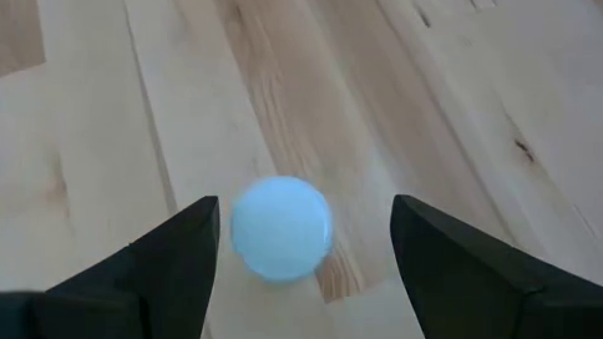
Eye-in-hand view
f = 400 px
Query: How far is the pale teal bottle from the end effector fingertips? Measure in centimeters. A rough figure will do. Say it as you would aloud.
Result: One centimetre
